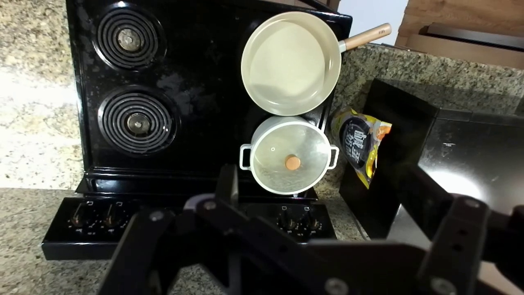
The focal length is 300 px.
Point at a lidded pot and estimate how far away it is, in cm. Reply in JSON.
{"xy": [283, 171], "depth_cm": 91.7}
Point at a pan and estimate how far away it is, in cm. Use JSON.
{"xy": [291, 61], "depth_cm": 86.4}
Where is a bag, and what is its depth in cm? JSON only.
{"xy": [356, 139], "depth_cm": 88.1}
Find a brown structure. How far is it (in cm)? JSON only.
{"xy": [470, 51], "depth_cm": 140.7}
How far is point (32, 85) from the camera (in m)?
0.84
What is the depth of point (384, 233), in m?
0.89
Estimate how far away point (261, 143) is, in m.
0.86
